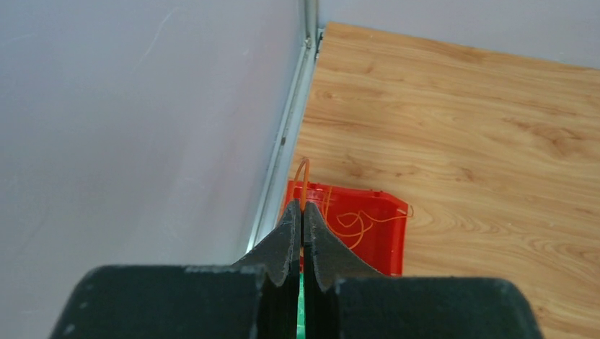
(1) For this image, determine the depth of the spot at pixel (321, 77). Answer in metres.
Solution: 0.565
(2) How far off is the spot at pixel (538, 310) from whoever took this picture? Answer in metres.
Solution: 0.448
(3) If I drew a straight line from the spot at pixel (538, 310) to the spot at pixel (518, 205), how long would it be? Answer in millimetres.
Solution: 157
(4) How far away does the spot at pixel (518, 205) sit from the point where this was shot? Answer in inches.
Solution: 19.2
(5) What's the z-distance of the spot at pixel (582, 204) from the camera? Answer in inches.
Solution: 18.9
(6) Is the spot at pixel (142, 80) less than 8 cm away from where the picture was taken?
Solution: No
